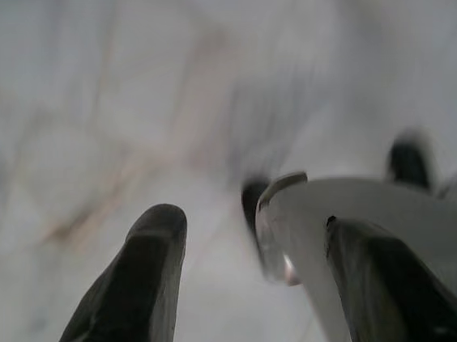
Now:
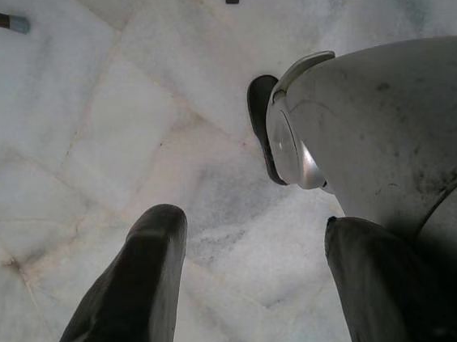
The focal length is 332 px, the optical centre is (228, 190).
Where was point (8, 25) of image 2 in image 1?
out of view
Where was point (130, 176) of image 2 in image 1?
[165, 115]
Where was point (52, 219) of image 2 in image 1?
[92, 177]
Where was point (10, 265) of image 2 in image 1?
[55, 235]
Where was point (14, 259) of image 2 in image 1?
[57, 229]
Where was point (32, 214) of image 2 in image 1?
[71, 175]
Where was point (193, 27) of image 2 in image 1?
out of view
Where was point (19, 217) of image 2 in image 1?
[59, 180]
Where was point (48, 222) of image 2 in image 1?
[88, 181]
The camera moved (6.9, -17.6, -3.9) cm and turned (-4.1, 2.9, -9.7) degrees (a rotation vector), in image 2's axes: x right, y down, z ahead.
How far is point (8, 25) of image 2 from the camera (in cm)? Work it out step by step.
Same point in image 1: out of view, so can't triangulate
Estimated depth ≈ 54.7 cm
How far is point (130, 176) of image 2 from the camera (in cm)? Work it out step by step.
Same point in image 1: (165, 115)
Lens distortion: small
Without the rotation = (165, 115) rotated by (4.1, -2.9, 9.7) degrees = (162, 77)
Shift in y = 77 − 176 = -99 px
Pixels from centre = 77 − 190 = -113 px
Depth = (focal length × move down − pixels from centre × move ahead) / shift = (332 × (-17.6) − (-113) × (-3.9)) / (-99) = (-5843.2 − 440.7) / (-99) = -6283.9 / (-99) = 63.5 cm
